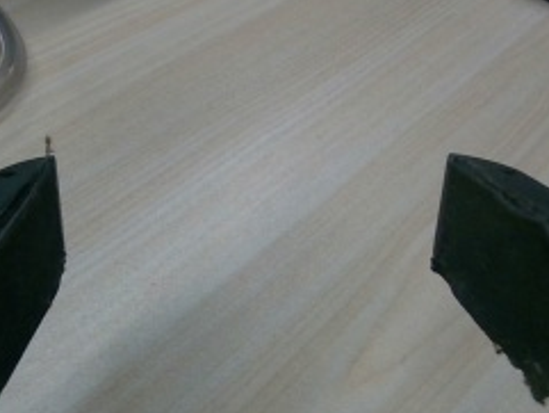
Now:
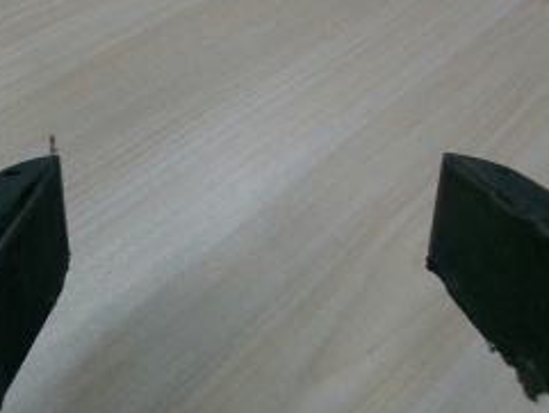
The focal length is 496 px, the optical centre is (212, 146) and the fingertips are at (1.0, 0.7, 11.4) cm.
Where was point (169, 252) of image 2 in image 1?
[209, 265]
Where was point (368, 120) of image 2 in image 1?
[394, 138]
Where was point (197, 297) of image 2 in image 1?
[236, 307]
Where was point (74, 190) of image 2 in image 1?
[117, 208]
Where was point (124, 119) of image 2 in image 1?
[162, 141]
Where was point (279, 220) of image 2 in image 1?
[312, 234]
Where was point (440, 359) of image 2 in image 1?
[473, 368]
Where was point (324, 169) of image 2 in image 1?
[354, 186]
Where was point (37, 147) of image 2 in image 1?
[84, 167]
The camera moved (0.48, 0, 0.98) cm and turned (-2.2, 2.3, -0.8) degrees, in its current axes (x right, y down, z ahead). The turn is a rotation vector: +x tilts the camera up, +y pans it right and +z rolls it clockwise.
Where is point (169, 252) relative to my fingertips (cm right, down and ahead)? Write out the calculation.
In image 1: (209, 265)
Lens distortion: small
Without the rotation = (209, 265) rotated by (2.2, -2.3, 0.8) degrees = (188, 245)
Shift in x = 188 − 169 = 19 px
Pixels from centre = 188 − 212 = -24 px
Depth = (focal length × move right − pixels from centre × move ahead) ÷ shift = (496 × 0.48 − (-24) × 0.98) ÷ 19 = (238.08 − (-23.52)) ÷ 19 = 261.6 ÷ 19 = 13.8 cm
Right of the camera = (x − centre x) × depth ÷ focal length = (169 − 212) × 13.8 ÷ 496 = -1.2 cm
Down from the camera = (y − centre y) × depth ÷ focal length = (252 − 146) × 13.8 ÷ 496 = 2.9 cm
Offset = (right, down, depth) − fingertips = (-1.2, 2.9, 13.8) − (1.0, 0.7, 11.4) = (-2.2, 2.2, 2.4) cm
Between the fingers? no
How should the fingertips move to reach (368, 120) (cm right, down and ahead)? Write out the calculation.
In image 1: (394, 138)
Lens distortion: small
Without the rotation = (394, 138) rotated by (2.2, -2.3, 0.8) degrees = (372, 122)
Shift in x = 372 − 368 = 4 px, too small to triangulate
Depth ≈ 18.0 cm
Right of the camera = (x − centre x) × depth ÷ focal length = (368 − 212) × 18.0 ÷ 496 = 5.7 cm
Down from the camera = (y − centre y) × depth ÷ focal length = (120 − 146) × 18.0 ÷ 496 = -0.9 cm
Offset = (right, down, depth) − fingertips = (5.7, -0.9, 18.0) − (1.0, 0.7, 11.4) = (4.7, -1.6, 6.6) cm
Between the fingers? no
